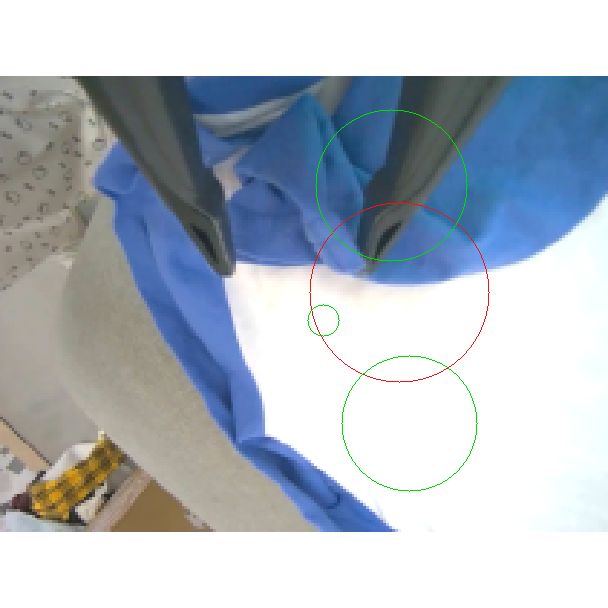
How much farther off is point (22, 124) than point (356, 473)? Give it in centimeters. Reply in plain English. How much farther point (22, 124) is than point (356, 473) from the camera: 17.6 cm.
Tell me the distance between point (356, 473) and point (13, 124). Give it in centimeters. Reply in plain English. Point (356, 473) and point (13, 124) are 55.0 cm apart.
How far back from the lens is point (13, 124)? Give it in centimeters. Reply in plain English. The z-distance from the camera to point (13, 124) is 36.3 cm.
